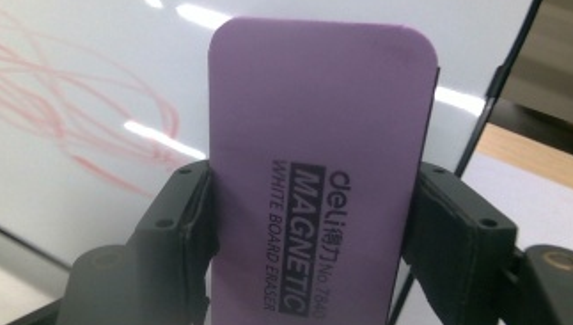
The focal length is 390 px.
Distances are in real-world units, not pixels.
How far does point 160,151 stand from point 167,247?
0.104 m

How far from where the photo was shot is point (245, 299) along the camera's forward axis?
3.73 inches

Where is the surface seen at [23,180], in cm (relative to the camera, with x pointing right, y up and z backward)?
(-12.2, -0.8, -17.4)

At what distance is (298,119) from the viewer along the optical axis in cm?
8.2

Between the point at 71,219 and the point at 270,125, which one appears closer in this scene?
the point at 270,125

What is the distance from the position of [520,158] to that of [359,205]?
0.385m

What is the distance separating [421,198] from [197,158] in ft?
0.338

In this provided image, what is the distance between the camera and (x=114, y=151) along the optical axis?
16.8 cm

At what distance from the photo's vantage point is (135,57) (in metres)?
0.168

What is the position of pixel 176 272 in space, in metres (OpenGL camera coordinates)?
(-0.020, -0.020, -0.069)

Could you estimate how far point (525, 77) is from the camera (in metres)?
1.351

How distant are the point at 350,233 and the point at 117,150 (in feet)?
0.400

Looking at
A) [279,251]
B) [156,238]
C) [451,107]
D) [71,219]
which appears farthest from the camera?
[71,219]

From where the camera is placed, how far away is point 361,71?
0.253 ft

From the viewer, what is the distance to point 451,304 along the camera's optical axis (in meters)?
0.075

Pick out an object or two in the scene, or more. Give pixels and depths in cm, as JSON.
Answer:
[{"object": "purple whiteboard eraser", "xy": [321, 190], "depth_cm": 8.5}]

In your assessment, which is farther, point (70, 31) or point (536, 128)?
point (536, 128)

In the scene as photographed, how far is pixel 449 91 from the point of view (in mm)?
149
